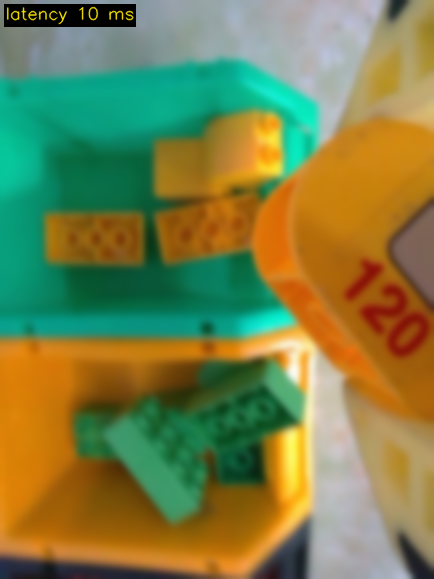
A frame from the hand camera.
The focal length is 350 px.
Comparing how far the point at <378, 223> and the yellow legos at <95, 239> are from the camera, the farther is the yellow legos at <95, 239>.
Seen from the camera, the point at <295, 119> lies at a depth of 179 millimetres.
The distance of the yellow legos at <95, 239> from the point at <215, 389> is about 118 millimetres.
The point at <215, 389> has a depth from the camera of 198 millimetres.
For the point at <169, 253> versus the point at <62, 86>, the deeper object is the point at <169, 253>.
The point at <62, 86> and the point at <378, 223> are 160 millimetres apart.
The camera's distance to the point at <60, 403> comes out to 239 millimetres.
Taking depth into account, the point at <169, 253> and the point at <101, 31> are 156 millimetres apart.
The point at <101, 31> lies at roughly 229 millimetres from the camera.
